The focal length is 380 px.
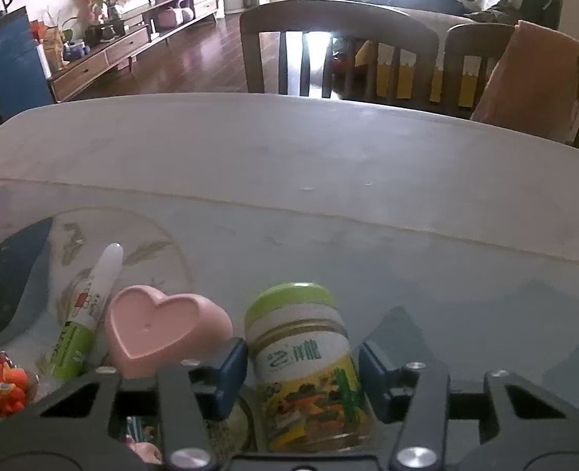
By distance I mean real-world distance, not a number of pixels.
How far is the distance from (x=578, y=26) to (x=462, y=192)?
165.5 cm

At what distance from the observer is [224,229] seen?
0.832 ft

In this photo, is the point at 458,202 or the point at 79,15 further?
the point at 79,15

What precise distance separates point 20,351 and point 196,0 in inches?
152.89

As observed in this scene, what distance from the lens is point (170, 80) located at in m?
2.48

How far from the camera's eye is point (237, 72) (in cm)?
245.3

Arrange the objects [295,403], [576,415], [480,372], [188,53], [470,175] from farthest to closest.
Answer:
[188,53], [470,175], [480,372], [295,403], [576,415]

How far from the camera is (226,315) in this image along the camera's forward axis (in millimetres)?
193

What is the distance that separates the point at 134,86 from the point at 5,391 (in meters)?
2.77

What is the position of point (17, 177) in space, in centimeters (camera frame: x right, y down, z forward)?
(-29.8, -6.9, 34.3)

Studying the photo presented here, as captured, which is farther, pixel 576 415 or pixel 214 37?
pixel 214 37

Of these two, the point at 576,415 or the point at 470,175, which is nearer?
the point at 576,415

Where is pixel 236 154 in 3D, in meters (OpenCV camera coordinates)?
(-0.045, -0.069, 0.318)

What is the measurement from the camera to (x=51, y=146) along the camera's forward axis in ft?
1.24

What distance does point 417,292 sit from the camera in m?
0.21

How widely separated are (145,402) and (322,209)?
7.60 inches

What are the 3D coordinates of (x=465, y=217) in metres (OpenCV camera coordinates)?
(0.121, -0.014, 0.247)

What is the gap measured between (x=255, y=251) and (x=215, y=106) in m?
0.22

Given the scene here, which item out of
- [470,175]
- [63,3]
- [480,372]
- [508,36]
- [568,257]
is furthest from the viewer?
[63,3]

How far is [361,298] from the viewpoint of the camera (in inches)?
8.13

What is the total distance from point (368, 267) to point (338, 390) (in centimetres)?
11.2

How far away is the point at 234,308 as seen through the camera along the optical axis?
208 mm

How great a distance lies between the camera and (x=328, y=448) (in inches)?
4.35
